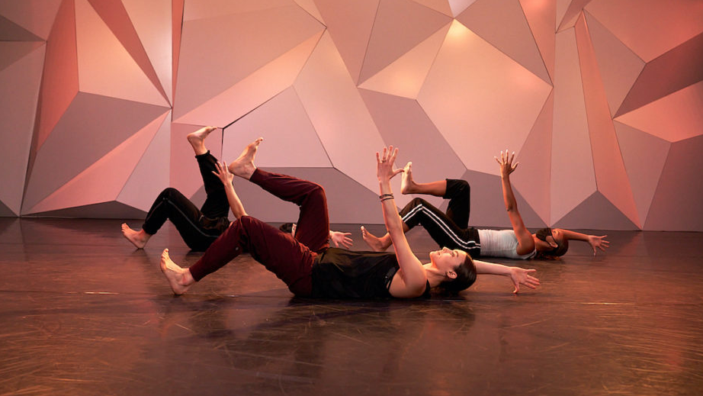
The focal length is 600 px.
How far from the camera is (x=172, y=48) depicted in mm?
8260

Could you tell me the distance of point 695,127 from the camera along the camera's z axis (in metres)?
8.39

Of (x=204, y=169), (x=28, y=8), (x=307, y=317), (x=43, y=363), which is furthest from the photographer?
(x=28, y=8)

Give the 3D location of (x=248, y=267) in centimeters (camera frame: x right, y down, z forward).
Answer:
(-69, 46, 398)

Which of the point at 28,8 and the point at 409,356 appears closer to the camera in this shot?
the point at 409,356

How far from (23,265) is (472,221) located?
243 inches

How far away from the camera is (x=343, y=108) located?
336 inches

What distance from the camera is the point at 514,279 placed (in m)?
3.07

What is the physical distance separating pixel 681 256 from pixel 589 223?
11.3 ft

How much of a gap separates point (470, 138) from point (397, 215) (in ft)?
20.2

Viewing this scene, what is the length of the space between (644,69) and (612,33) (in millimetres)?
670

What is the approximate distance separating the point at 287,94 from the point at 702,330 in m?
6.74

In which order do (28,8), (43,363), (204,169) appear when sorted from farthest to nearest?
1. (28,8)
2. (204,169)
3. (43,363)

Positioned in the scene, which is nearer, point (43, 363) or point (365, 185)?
point (43, 363)

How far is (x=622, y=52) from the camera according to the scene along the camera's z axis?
8.41m

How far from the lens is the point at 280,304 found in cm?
280

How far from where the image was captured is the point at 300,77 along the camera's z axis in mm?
8498

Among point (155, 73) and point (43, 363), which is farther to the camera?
point (155, 73)

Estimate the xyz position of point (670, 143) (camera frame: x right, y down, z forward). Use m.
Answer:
(4.47, -0.77, 8.38)

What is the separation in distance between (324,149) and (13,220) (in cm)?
410

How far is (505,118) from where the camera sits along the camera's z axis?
28.2 ft

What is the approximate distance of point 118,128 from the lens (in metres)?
8.12

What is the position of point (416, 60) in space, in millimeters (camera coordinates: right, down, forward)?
(933, -1964, 8579)
